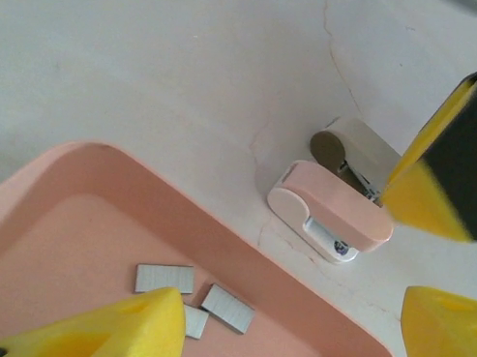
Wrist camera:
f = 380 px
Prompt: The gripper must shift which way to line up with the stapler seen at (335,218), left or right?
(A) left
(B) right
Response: (B) right

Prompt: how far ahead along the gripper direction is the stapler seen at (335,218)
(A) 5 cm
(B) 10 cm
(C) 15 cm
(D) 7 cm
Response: (B) 10 cm

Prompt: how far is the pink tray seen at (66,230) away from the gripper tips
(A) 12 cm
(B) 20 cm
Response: (A) 12 cm

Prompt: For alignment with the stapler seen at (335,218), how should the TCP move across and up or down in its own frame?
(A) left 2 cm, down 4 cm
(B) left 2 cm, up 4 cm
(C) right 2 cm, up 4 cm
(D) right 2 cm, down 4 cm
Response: (D) right 2 cm, down 4 cm

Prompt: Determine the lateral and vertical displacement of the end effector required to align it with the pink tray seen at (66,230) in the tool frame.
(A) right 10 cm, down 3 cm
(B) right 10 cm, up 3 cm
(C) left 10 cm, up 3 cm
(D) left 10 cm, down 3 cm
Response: (D) left 10 cm, down 3 cm

